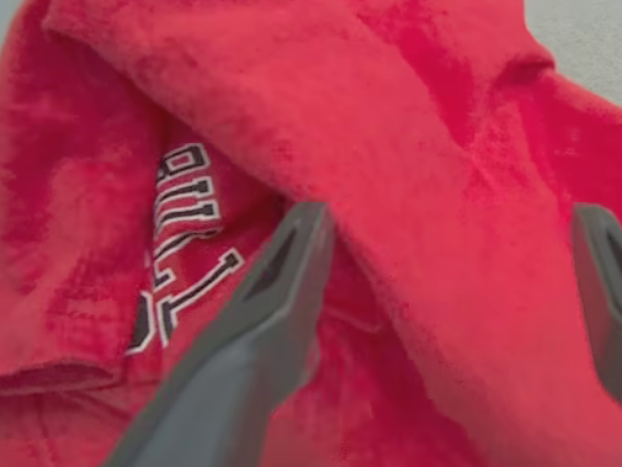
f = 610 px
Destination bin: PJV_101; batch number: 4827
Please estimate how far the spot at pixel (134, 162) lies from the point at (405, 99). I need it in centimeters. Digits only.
7.3
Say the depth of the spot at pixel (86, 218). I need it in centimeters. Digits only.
16.0
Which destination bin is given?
PJV_101
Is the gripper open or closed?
It is open.
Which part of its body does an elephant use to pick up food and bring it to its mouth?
An elephant uses its trunk to pick up food.
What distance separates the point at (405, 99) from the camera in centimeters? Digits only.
14.8
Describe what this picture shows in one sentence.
A crumpled red piece of fabric with dark, white-outlined lettering lies on a pale surface, with grey gripper fingers in front of it.
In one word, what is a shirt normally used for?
Wearing
